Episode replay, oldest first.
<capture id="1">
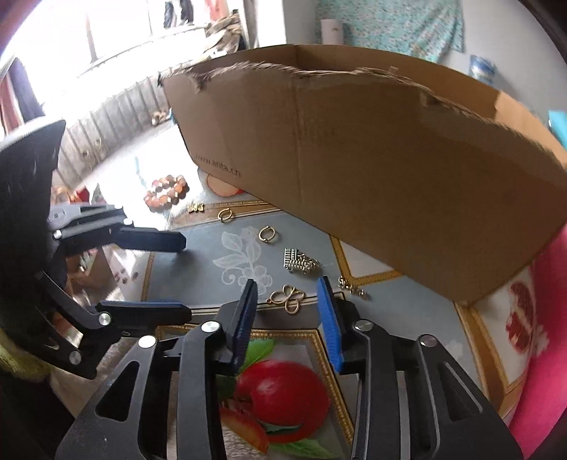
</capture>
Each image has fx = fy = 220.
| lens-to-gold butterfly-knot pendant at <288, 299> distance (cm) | 12.4 |
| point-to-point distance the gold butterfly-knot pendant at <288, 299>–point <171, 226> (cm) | 12.2 |
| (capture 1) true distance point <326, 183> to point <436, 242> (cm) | 6.7 |
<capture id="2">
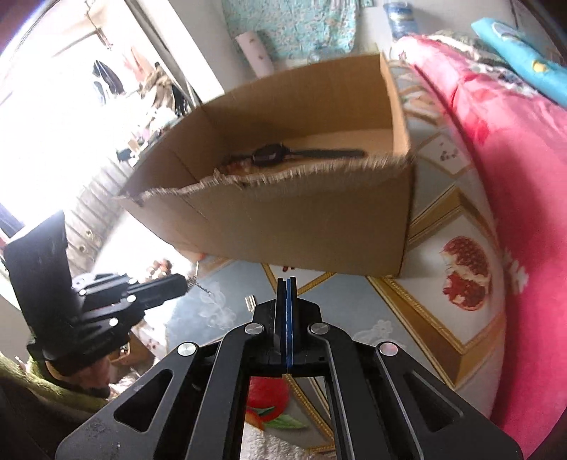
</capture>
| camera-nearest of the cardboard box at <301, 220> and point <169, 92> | cardboard box at <301, 220> |
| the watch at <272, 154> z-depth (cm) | 28.3 |
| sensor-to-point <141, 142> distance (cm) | 135.3 |
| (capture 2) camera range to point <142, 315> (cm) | 13.1 |
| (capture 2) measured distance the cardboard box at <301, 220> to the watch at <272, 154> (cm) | 19.7 |
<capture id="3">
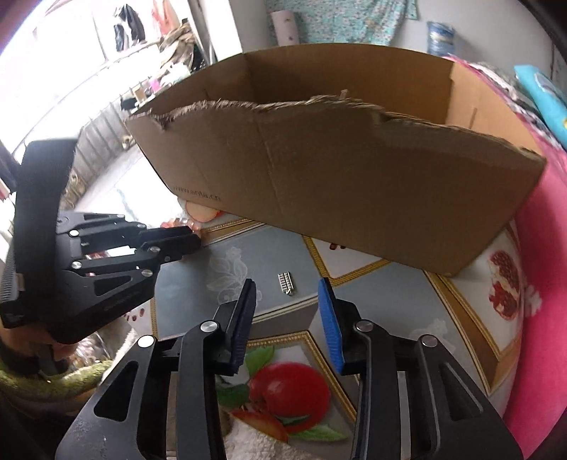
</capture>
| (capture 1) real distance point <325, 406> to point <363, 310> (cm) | 5.9 |
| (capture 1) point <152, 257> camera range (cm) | 15.2 |
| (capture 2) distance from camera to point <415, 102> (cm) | 26.4 |
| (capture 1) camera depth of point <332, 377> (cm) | 9.3 |
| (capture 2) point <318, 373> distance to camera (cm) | 6.9 |
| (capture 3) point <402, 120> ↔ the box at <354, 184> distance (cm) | 4.3 |
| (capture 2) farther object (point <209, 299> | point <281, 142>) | point <281, 142> |
